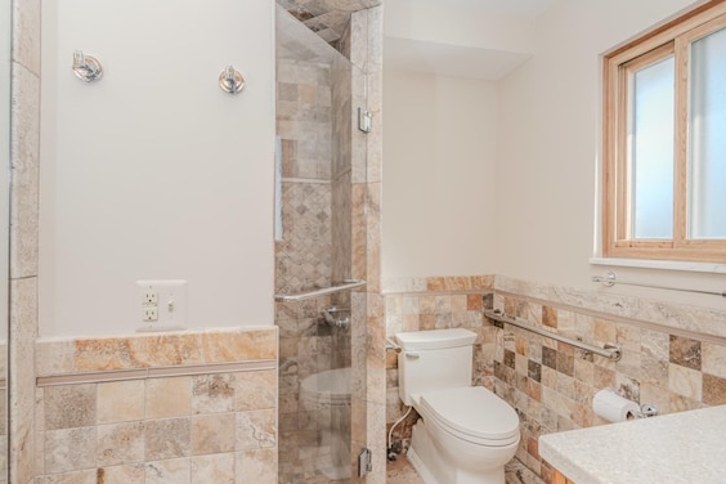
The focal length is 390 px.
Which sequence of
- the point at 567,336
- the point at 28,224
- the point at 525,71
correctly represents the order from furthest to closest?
the point at 525,71 > the point at 567,336 > the point at 28,224

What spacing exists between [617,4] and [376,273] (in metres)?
1.58

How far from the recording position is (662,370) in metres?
1.42

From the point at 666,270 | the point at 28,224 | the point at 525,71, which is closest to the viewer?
the point at 28,224

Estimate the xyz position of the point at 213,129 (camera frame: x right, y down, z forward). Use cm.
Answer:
(-46, -34, 122)

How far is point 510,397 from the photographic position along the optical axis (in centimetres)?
230

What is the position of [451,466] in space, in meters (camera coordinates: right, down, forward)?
(0.43, 1.08, 1.81)

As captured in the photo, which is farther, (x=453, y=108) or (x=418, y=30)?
(x=453, y=108)

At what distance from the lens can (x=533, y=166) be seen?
218cm

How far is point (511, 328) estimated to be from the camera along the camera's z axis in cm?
229

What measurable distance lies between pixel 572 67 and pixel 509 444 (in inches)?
71.7

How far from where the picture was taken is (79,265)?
1130 mm

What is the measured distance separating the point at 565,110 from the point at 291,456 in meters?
2.01

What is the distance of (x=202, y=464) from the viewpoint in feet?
3.83

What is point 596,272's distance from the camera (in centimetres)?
174

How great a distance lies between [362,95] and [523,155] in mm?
1118

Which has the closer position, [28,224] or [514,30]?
[28,224]

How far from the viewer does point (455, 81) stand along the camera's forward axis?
2.46 metres

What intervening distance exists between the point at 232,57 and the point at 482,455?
177cm

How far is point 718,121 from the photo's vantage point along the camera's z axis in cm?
134

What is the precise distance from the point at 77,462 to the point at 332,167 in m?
1.23

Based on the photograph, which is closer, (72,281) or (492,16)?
(72,281)

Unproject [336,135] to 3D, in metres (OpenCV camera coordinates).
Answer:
(-0.10, -0.43, 1.60)
